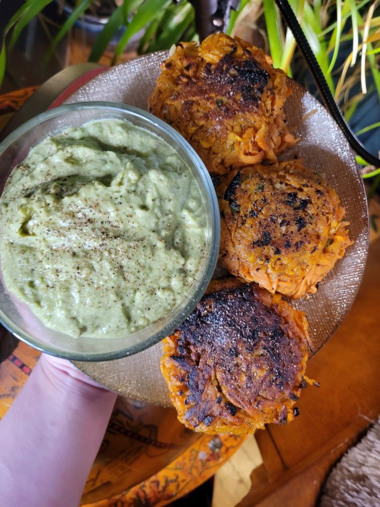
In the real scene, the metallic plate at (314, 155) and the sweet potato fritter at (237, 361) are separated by 132 mm, point to point.
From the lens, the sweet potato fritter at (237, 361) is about 307 mm away.
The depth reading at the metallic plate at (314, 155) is 333 mm.
